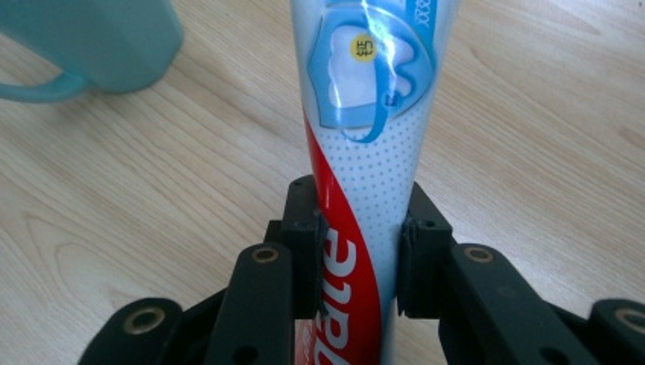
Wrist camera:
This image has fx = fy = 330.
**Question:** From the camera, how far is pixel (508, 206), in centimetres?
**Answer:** Somewhere near 17.3 centimetres.

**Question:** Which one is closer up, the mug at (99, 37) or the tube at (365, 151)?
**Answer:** Looks like the tube.

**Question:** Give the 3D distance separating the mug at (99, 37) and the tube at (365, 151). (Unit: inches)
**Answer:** roughly 6.4 inches

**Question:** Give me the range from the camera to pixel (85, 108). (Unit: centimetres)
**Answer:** The camera is 20.6 centimetres from pixel (85, 108).

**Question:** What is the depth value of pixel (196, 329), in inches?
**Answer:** I'd say 2.4 inches.

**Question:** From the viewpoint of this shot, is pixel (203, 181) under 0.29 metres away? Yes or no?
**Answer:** Yes.

